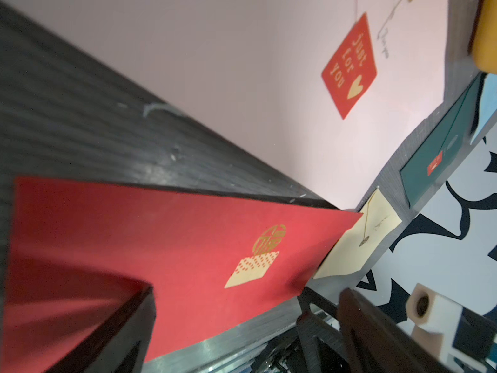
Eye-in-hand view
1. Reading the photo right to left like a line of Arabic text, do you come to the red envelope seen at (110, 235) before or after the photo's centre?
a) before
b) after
b)
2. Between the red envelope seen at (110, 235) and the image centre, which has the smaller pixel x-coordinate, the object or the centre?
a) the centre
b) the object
b)
